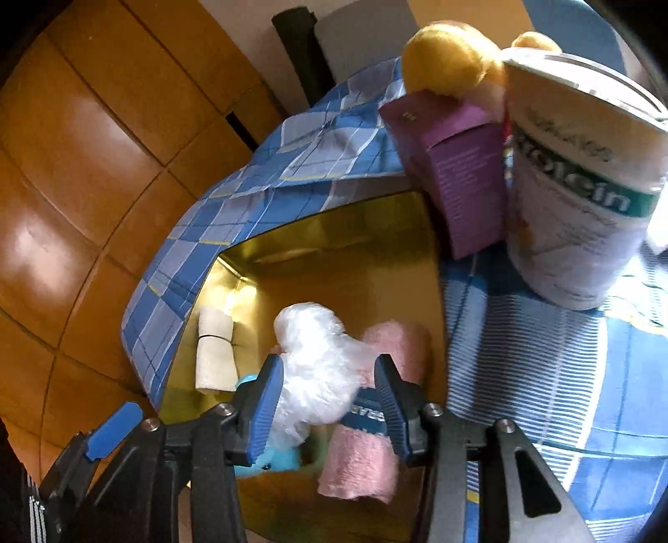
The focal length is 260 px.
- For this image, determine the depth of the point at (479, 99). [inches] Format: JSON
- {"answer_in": 4.7}
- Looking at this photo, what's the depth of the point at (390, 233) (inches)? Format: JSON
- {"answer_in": 9.8}
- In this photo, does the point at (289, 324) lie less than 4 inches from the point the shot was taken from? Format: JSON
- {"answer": false}
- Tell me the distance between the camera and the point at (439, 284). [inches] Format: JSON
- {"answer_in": 5.8}
